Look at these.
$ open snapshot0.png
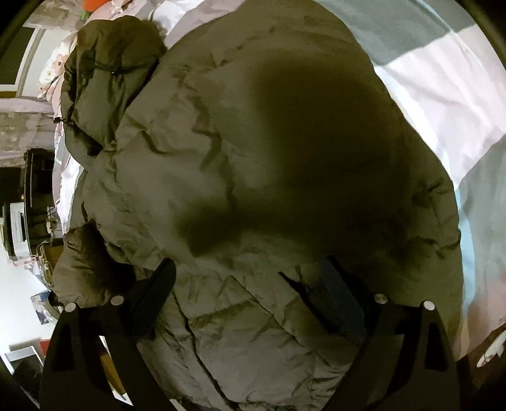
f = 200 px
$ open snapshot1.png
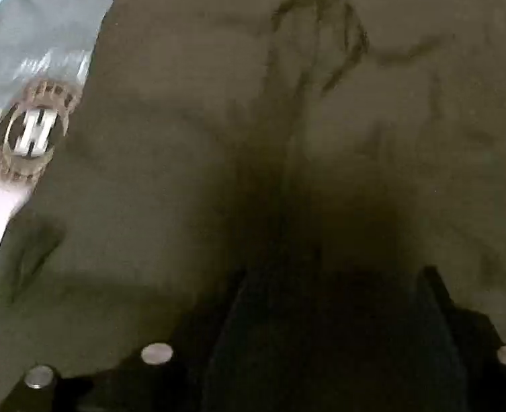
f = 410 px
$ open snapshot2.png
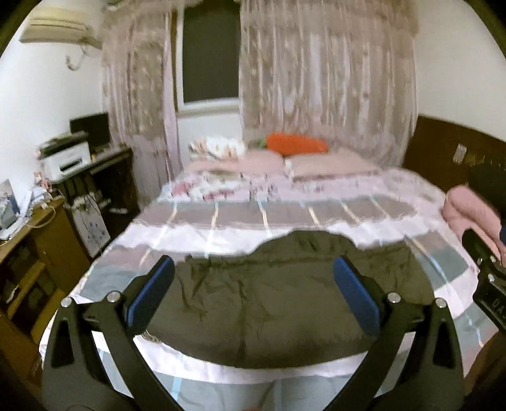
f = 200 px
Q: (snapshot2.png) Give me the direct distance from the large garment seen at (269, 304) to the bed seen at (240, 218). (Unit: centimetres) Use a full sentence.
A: Going straight from the large garment seen at (269, 304) to the bed seen at (240, 218) covers 52.1 centimetres.
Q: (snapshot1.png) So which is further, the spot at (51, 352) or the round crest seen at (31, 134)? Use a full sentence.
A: Of the spot at (51, 352) and the round crest seen at (31, 134), the more remote from the camera is the round crest seen at (31, 134).
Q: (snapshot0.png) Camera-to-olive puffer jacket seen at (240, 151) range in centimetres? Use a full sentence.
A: The camera depth at the olive puffer jacket seen at (240, 151) is 16.2 centimetres.
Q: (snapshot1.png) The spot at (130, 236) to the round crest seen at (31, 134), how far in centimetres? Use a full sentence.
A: Measured point to point, the spot at (130, 236) and the round crest seen at (31, 134) are 15.1 centimetres apart.
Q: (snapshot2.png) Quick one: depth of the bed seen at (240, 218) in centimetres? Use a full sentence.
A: The bed seen at (240, 218) sits 83.8 centimetres from the camera.
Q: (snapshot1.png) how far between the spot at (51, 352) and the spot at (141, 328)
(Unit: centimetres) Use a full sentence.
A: A straight line from the spot at (51, 352) to the spot at (141, 328) would be 4.3 centimetres long.
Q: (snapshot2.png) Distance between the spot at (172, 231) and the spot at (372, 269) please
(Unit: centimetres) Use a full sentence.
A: The segment joining the spot at (172, 231) and the spot at (372, 269) has a length of 71.6 centimetres.
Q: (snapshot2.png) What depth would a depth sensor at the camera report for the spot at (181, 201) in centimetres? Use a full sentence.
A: From the lens, the spot at (181, 201) is about 100.6 centimetres away.
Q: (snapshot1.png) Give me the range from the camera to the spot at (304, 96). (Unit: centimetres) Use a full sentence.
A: As far as I can tell, the spot at (304, 96) is 18.3 centimetres from the camera.
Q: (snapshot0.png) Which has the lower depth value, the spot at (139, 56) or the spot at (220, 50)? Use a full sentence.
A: Weighing the spot at (139, 56) against the spot at (220, 50) for camera distance, the nearer is the spot at (220, 50).
